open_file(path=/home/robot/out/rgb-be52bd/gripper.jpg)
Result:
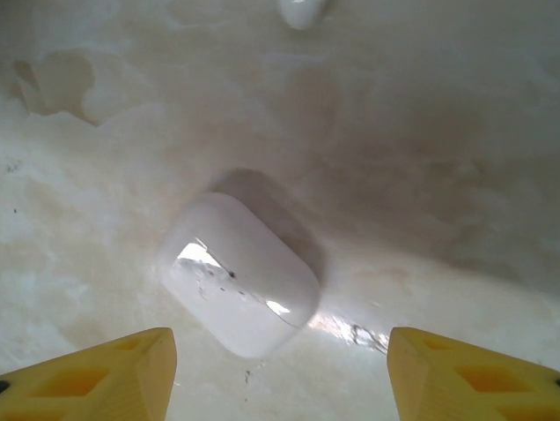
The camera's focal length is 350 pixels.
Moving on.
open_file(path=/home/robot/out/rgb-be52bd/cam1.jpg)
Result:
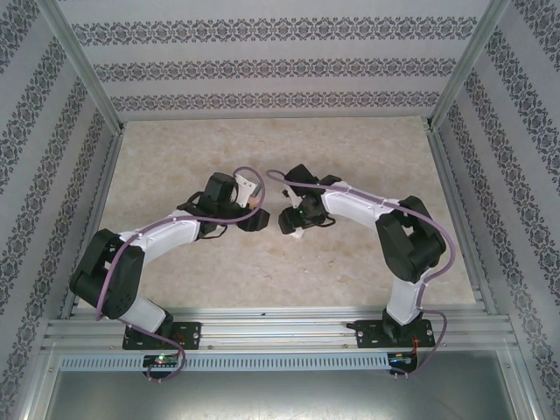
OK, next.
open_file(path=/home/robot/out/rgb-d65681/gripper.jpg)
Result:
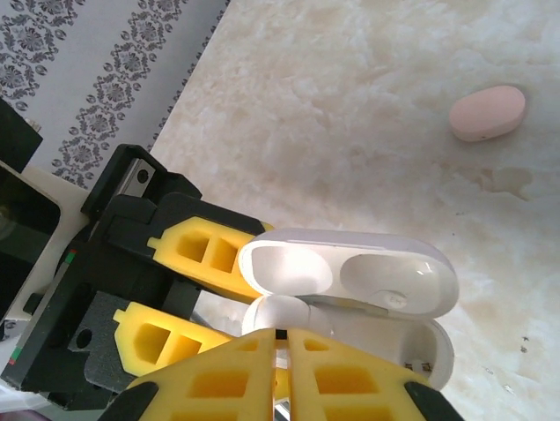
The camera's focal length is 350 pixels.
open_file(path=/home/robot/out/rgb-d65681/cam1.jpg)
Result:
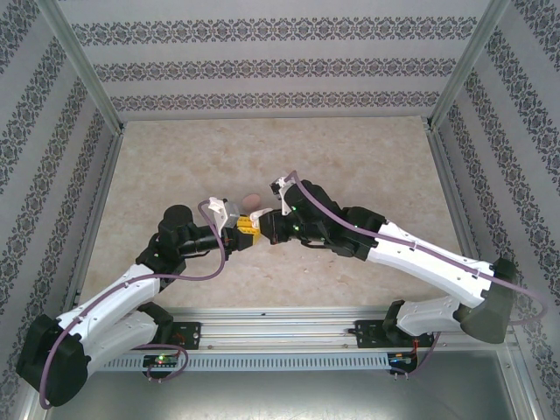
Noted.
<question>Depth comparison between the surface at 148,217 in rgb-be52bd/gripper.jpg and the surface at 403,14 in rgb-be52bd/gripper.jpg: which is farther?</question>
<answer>the surface at 148,217 in rgb-be52bd/gripper.jpg</answer>
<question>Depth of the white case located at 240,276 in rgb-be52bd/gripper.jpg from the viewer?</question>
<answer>~11.5 centimetres</answer>
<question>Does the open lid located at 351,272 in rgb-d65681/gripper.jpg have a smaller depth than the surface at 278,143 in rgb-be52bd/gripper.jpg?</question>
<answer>yes</answer>
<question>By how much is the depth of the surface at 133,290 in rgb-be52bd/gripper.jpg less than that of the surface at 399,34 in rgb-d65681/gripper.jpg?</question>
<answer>25.1 centimetres</answer>
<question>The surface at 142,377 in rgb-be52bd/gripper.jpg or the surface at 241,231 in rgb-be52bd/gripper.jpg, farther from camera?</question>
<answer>the surface at 241,231 in rgb-be52bd/gripper.jpg</answer>
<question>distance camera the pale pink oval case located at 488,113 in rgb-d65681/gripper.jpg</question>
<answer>~30.3 centimetres</answer>
